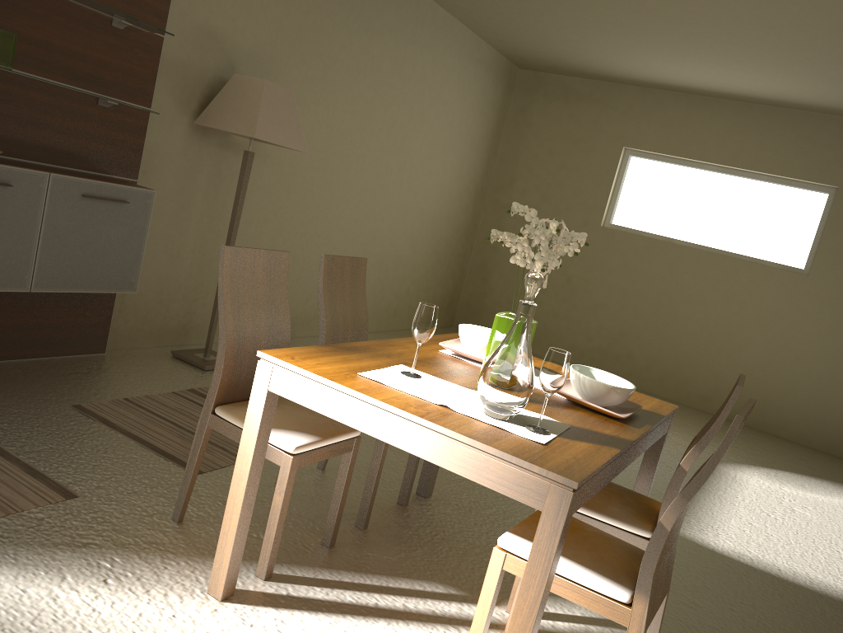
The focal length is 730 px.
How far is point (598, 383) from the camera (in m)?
2.482
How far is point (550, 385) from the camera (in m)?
1.976
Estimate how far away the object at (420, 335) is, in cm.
228.7
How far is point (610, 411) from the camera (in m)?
2.523
